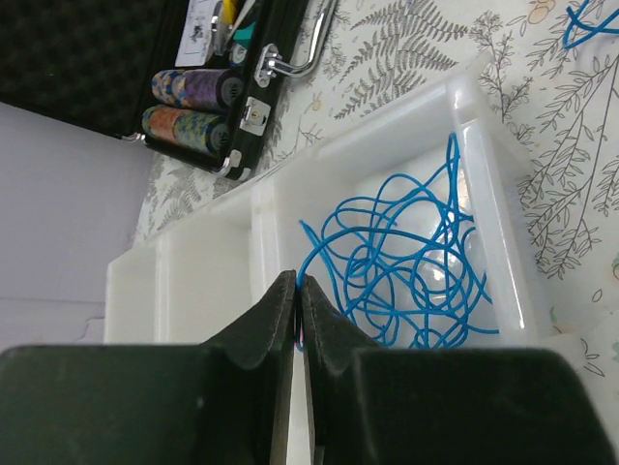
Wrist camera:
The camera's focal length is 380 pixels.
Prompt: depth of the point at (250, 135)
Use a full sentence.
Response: From the viewpoint of this photo, the point at (250, 135) is 33.7 cm away.

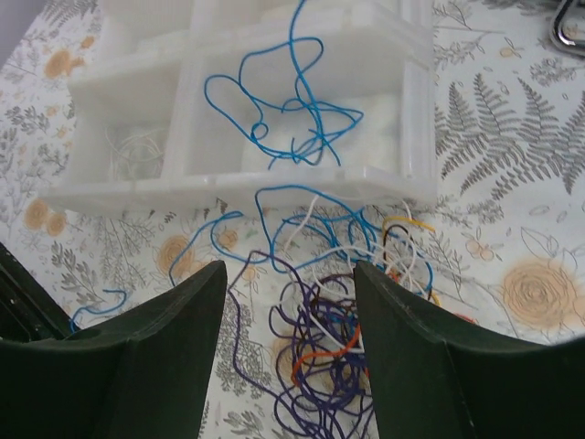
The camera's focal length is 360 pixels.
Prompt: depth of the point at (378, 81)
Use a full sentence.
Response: From the viewpoint of this photo, the point at (378, 81) is 29.0 cm away.

